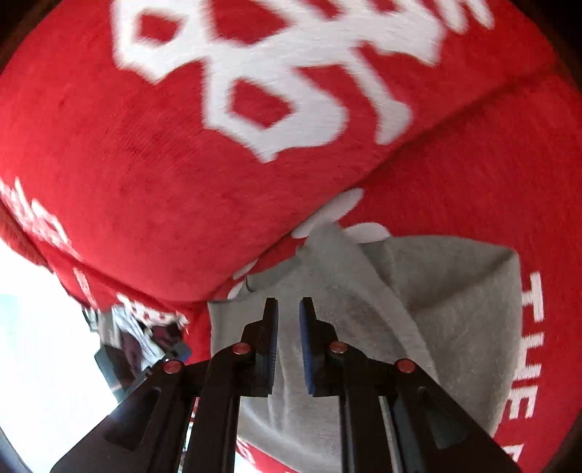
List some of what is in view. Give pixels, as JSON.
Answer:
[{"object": "red seat", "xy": [473, 163]}]

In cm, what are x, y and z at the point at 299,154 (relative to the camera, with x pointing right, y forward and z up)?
(0.8, 10.8, 4.8)

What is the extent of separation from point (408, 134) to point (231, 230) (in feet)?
0.48

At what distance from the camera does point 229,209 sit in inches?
5.87

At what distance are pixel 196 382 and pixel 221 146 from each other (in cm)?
10.5

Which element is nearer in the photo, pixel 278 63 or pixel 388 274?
pixel 278 63

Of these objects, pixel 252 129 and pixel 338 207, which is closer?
pixel 252 129

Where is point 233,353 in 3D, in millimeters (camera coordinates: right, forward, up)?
(-19, 76, -40)

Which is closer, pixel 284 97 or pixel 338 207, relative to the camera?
pixel 284 97

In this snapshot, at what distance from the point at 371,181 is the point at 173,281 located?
286 millimetres

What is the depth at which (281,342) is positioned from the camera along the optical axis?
0.771ft

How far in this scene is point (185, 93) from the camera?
0.07 metres

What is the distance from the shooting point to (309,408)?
18.1cm

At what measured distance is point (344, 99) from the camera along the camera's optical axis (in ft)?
0.26

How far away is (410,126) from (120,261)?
339 mm

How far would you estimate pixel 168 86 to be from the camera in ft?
0.23

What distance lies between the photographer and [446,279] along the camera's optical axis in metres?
0.11

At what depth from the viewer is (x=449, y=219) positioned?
12.1 centimetres
